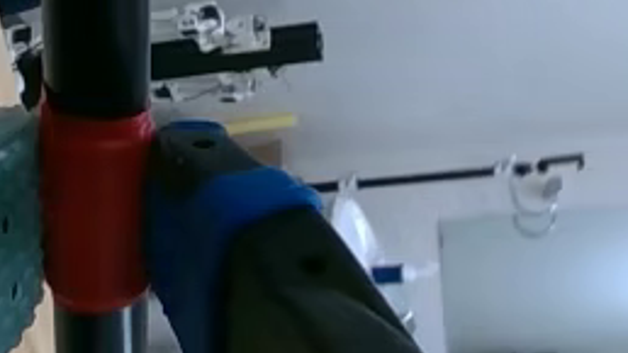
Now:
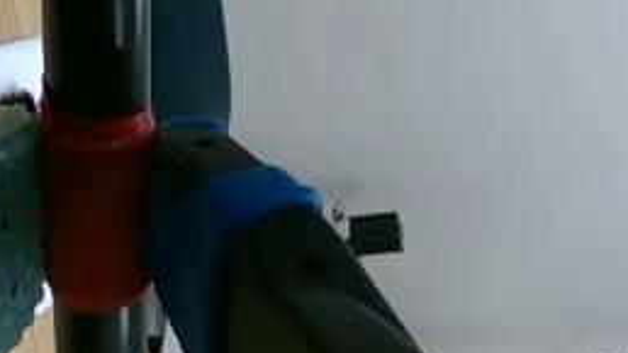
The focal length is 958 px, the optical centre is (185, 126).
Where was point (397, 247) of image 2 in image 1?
[317, 56]
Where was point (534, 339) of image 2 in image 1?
[449, 145]
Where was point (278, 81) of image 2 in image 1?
out of view
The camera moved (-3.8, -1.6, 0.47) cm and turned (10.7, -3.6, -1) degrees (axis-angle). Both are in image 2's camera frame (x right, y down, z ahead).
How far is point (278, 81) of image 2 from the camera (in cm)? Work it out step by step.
Same point in image 1: out of view, so can't triangulate
Depth ≈ 178.4 cm
